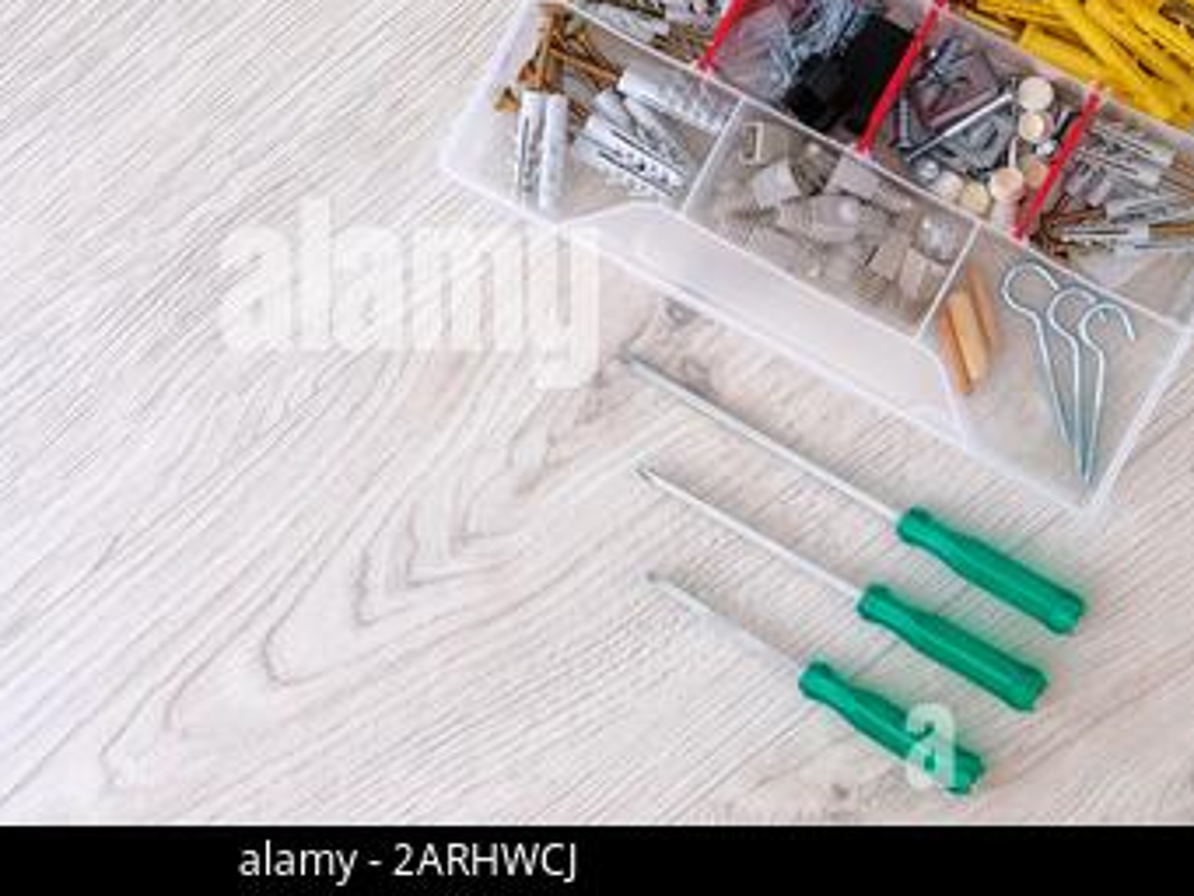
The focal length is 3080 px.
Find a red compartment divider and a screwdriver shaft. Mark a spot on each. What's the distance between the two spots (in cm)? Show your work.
Red compartment divider: at (898, 82), depth ≈ 89.3 cm
Screwdriver shaft: at (761, 439), depth ≈ 92.5 cm
Offset across the image ≈ 11.1 cm
Depth offset = 92.5 − 89.3 = 3.2 cm
Straight-line distance = √(offset across the image² + depth offset²) = √(11.1² + 3.2²) = 11.6 cm
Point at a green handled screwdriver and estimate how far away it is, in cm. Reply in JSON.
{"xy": [912, 526], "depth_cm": 91.4}
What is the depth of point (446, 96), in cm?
94.1
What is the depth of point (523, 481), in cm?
94.0
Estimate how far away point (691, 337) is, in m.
0.934
